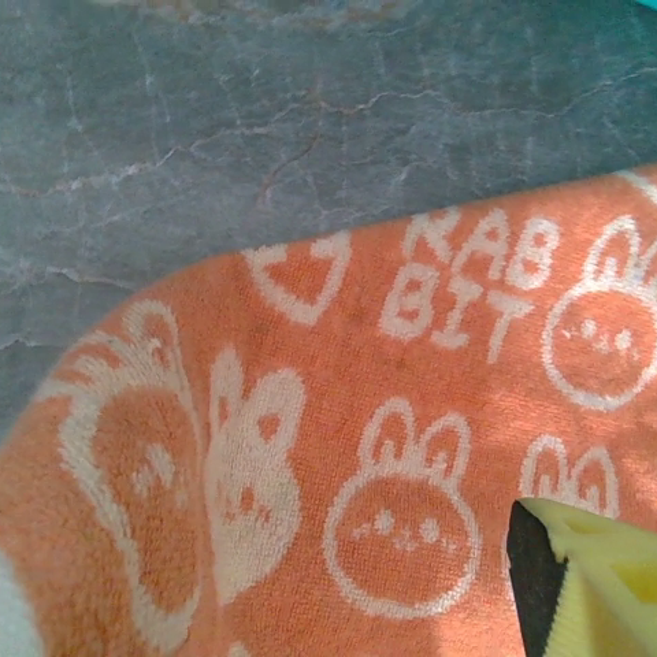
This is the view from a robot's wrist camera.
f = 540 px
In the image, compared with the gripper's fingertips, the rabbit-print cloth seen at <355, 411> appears higher.
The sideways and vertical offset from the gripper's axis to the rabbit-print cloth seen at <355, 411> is 4 mm right and 24 mm down.
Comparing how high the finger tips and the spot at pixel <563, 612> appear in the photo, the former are higher.
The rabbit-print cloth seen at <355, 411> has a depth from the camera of 168 mm.
